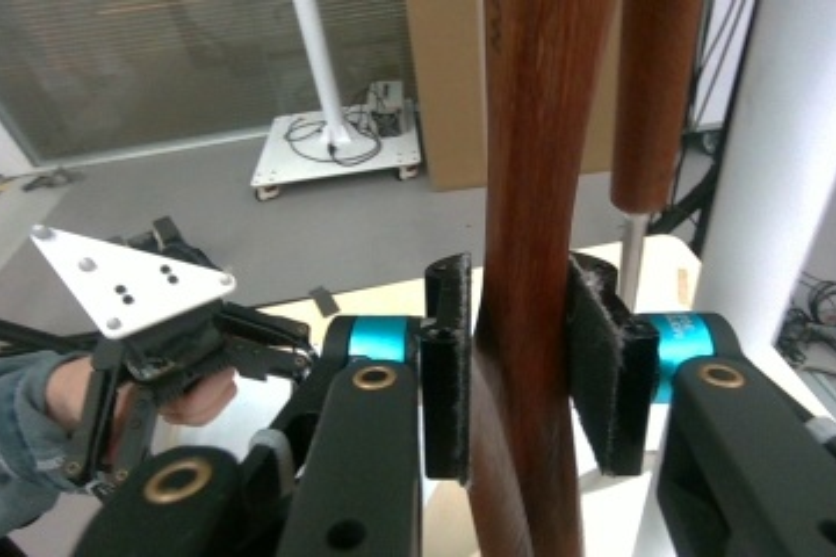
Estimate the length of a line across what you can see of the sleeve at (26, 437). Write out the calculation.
True size ~ 12.2 cm
Opposite edges: (26, 356), (26, 523)
Apparent size = 523 - 356 = 167 px
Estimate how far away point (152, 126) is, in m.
2.39
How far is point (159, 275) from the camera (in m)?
0.26
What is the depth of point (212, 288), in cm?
26.6
